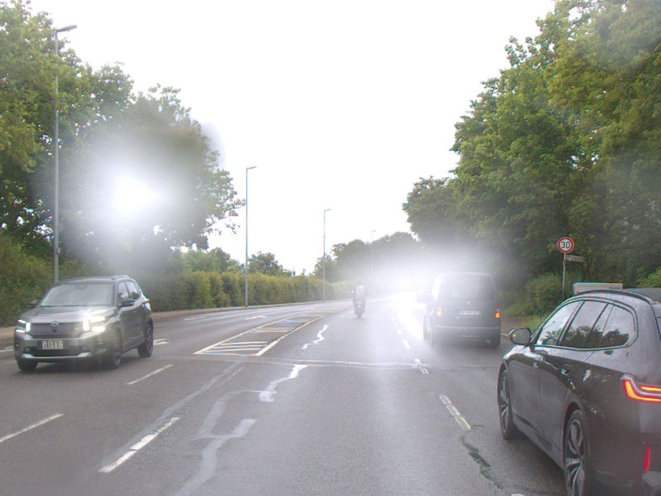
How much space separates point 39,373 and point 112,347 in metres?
1.30

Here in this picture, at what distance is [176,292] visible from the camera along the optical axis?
5286 centimetres

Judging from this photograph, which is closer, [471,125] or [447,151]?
[471,125]

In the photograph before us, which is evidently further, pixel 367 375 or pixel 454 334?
pixel 454 334

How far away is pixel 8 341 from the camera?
2519cm

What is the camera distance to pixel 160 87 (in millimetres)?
57167

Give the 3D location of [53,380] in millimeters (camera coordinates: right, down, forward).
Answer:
(-4738, 2151, 15251)

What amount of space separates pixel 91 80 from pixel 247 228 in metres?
28.1

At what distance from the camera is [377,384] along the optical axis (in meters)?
13.8

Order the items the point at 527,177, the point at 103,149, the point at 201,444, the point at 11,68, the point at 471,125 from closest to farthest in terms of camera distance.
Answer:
1. the point at 201,444
2. the point at 11,68
3. the point at 527,177
4. the point at 103,149
5. the point at 471,125

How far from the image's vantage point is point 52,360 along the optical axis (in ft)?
50.4

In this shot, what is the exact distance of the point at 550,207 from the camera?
35708 millimetres

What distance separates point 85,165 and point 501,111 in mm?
17463

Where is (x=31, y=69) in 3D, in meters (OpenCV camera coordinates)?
(-9.27, -5.27, 27.84)

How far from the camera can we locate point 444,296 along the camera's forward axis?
73.0 feet

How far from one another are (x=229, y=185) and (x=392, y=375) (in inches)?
1645

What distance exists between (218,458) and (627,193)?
96.6ft

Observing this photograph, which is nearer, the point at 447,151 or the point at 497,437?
the point at 497,437

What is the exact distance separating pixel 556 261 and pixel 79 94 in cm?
2112

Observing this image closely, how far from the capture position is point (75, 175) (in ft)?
130

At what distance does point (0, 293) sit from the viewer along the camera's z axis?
29.6m

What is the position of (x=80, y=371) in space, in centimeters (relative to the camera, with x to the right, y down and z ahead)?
(-426, 201, 1524)

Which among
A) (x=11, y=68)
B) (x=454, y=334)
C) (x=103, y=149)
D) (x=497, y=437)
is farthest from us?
(x=103, y=149)
